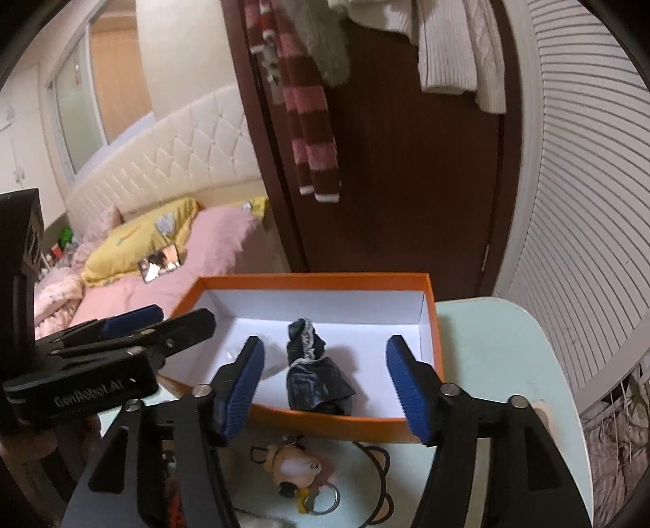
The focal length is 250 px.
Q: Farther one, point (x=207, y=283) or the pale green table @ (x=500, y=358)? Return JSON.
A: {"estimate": "point (x=207, y=283)"}
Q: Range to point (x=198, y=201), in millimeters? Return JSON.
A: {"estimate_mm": 847}
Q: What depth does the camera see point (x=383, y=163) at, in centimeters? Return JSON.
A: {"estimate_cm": 63.9}
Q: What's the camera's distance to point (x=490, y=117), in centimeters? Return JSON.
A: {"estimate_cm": 46.0}
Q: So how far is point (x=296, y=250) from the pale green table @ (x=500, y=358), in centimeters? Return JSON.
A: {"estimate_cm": 78.6}
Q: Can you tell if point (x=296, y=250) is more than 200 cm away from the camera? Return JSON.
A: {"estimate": false}
